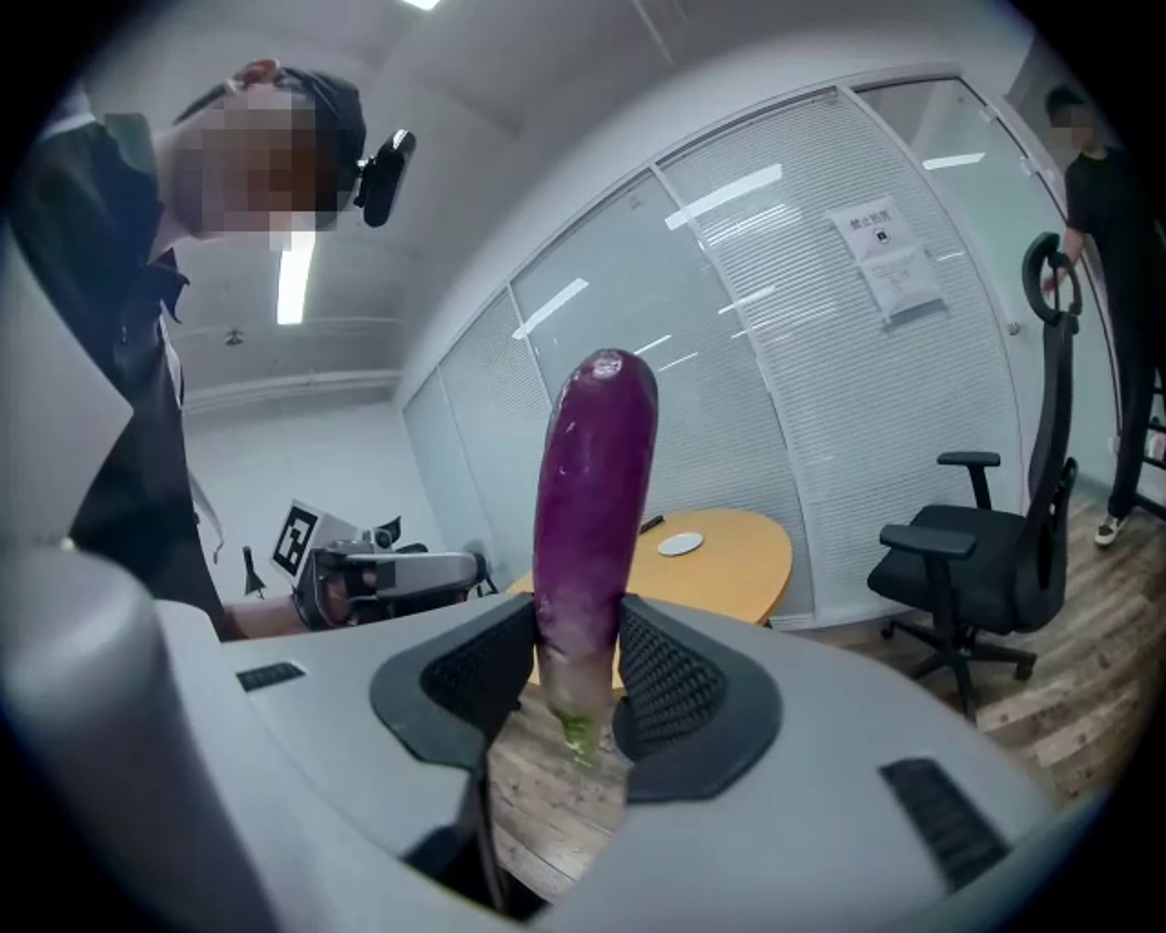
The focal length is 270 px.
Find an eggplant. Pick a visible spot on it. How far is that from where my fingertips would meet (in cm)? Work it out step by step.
Where the fingertips would meet: pixel (566, 593), depth ≈ 10.7 cm
Eggplant: pixel (602, 436), depth ≈ 10.2 cm
Ahead = object depth - fingertip depth = 10.2 - 10.7 = -0.5 cm
Right of the fingertips ≈ 1.4 cm
Down from the fingertips ≈ -6.3 cm
Total distance = √(ahead² + right² + down²) = √((-0.5)² + 1.4² + (-6.3)²) = 6.5 cm
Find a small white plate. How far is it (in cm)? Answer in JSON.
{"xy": [682, 542], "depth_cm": 89.3}
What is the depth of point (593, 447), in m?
0.10
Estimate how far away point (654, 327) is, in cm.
116.4
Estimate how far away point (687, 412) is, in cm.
117.4
